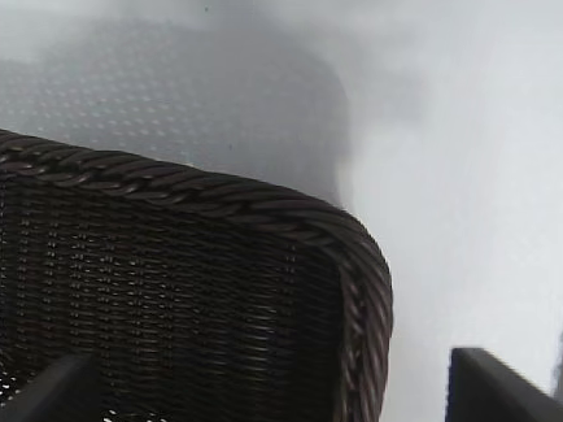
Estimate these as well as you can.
range to point (x=428, y=275) ... 30 centimetres
more distant: point (x=188, y=223) or point (x=448, y=308) ... point (x=188, y=223)
depth to point (x=234, y=374) ... 35 centimetres
point (x=46, y=264) distance from lens ... 38 centimetres
estimated 3D distance, point (x=428, y=275) to point (x=188, y=223) ... 13 centimetres
lens-to-point (x=29, y=295) distance ... 39 centimetres
